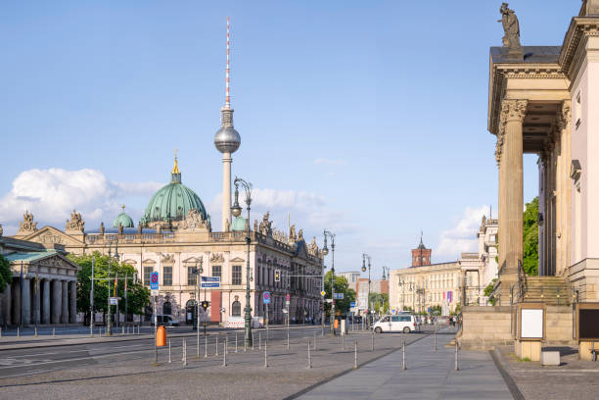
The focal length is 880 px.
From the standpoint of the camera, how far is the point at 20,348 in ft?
159

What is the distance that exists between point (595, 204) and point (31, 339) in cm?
4138

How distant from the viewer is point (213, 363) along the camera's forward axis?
33312mm

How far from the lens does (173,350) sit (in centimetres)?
4434

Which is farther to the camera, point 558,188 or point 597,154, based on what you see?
point 558,188

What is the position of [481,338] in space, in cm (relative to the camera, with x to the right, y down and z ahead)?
(866, 660, 4175)

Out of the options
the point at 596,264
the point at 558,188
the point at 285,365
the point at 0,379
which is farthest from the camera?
the point at 558,188

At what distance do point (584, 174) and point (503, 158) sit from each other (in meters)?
8.94

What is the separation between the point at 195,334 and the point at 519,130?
1601 inches

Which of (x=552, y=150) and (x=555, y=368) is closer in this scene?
(x=555, y=368)

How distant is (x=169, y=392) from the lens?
70.2ft

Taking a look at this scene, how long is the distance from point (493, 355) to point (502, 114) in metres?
14.7

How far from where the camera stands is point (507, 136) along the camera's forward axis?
44.3 m

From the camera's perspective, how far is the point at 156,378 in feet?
84.2

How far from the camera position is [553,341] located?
38.9 metres

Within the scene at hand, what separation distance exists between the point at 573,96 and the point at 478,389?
87.2ft

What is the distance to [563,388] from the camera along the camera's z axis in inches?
838

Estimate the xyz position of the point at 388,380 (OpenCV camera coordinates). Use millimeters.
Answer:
(2489, 5075, 24609)

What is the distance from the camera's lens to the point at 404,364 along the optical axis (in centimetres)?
2988

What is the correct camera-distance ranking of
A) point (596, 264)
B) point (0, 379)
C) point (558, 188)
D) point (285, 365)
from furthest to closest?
point (558, 188)
point (596, 264)
point (285, 365)
point (0, 379)

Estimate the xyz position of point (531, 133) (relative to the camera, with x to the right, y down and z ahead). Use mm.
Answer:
(14584, -4145, 54938)

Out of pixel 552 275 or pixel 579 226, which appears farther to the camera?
pixel 552 275

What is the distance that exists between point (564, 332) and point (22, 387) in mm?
24711
